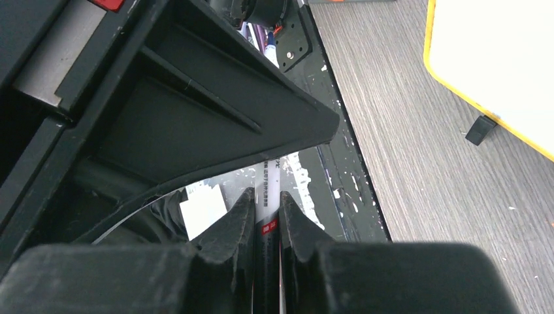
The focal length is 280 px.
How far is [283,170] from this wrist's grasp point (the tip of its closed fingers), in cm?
33.4

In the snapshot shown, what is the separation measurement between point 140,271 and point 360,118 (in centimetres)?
35.9

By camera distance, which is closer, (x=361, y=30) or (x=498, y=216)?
(x=498, y=216)

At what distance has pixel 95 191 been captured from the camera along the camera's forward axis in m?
0.082

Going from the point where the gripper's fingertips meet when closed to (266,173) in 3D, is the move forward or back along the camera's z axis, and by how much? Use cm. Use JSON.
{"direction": "back", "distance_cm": 3.4}

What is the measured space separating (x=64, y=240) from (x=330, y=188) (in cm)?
35.7

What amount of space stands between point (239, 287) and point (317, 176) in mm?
364

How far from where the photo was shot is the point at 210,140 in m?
0.102

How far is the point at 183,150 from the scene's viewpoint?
9.9cm

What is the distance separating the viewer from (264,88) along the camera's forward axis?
4.36 inches

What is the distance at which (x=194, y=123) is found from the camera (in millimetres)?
101

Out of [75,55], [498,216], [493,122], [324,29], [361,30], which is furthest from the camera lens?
[324,29]

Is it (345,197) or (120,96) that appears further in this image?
(345,197)

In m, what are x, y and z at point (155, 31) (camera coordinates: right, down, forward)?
(-0.036, -0.040, 0.086)

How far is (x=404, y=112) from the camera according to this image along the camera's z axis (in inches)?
12.49

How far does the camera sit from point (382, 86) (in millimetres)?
334

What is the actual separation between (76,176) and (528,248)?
0.335 m

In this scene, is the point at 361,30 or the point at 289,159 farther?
the point at 289,159

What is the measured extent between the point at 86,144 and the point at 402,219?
1.106 feet

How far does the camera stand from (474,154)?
0.884 feet

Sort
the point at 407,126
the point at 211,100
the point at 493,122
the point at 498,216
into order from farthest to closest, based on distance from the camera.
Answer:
the point at 407,126
the point at 498,216
the point at 493,122
the point at 211,100

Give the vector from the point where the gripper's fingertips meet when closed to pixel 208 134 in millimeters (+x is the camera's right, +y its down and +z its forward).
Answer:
(-20, -27, -47)

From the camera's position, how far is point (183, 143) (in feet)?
0.324

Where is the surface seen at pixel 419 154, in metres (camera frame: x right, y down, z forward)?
(0.161, -0.007, 0.311)

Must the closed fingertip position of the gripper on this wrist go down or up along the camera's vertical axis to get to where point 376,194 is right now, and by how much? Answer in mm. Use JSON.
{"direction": "down", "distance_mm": 25}

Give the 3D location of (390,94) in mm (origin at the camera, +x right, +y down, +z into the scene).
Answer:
(136, -77, 327)

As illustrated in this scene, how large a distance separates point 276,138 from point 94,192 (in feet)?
0.210
